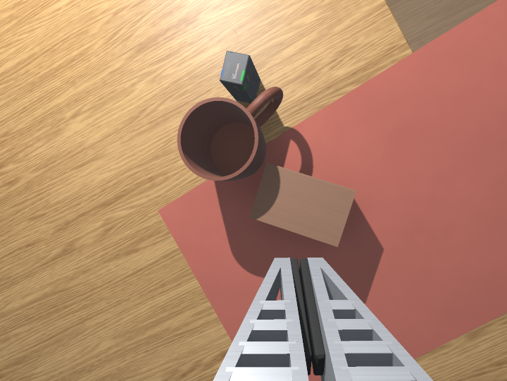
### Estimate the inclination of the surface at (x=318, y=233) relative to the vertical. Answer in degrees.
90

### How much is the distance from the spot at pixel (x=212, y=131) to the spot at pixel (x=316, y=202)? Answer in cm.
13.7

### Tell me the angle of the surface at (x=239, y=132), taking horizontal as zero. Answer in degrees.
0

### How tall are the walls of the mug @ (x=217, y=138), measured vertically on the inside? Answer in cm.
8.8

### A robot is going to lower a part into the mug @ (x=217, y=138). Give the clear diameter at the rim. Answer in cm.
6.5

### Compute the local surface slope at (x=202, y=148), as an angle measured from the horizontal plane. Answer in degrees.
87

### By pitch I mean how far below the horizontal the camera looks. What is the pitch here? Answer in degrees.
82

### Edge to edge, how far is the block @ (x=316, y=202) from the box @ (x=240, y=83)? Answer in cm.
7.0

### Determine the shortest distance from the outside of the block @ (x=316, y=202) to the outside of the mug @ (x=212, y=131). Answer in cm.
0.8

